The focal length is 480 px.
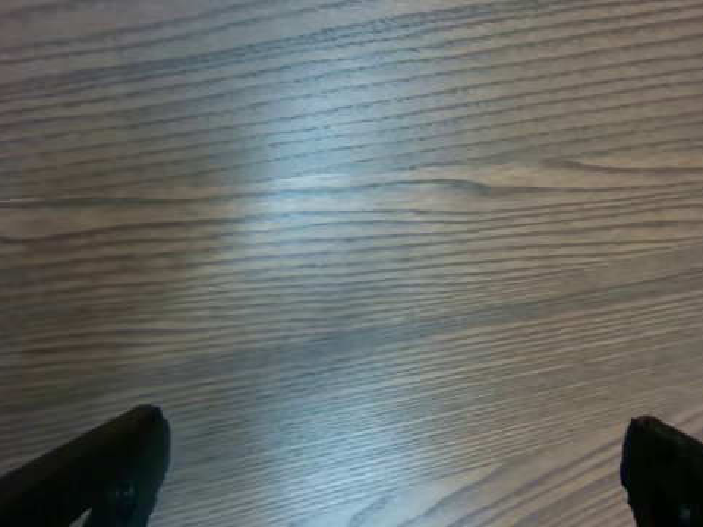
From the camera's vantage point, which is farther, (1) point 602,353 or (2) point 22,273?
(1) point 602,353

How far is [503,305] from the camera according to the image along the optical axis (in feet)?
0.798

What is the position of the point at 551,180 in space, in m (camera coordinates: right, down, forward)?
(0.104, -0.043, 0.239)

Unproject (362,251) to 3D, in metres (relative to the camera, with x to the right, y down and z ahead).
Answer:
(0.006, -0.006, 0.221)

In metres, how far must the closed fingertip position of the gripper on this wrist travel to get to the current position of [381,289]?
0.133

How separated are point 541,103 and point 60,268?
226 mm

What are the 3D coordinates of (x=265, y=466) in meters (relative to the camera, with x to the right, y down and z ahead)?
(-0.039, 0.095, 0.226)

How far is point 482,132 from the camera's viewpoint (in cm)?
22.6

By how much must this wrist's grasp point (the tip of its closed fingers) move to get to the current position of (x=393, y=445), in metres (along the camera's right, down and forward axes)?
(0.013, 0.059, 0.146)

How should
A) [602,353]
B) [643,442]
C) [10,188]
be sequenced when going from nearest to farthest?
[643,442] < [10,188] < [602,353]

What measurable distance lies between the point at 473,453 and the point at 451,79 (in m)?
0.193

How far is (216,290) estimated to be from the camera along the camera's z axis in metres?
0.209

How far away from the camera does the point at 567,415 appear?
0.867ft

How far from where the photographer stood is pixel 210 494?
222 millimetres

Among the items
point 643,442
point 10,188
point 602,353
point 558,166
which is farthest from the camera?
point 602,353

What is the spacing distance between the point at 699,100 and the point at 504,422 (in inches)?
8.49

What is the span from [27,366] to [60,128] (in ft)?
0.305

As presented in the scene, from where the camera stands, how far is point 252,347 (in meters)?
0.216

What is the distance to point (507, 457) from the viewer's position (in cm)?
25.9

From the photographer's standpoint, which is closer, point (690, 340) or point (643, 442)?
point (643, 442)

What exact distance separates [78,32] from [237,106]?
60 millimetres

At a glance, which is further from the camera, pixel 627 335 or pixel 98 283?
pixel 627 335

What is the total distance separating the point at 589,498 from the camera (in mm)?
278

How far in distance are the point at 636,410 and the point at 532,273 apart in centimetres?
12.2

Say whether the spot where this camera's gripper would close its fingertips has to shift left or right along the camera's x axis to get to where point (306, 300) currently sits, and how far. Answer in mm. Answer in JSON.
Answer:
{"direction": "left", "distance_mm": 28}

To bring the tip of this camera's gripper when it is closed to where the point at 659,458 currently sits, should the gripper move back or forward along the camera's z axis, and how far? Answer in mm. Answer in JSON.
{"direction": "back", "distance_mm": 17}

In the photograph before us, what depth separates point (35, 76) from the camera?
0.601ft
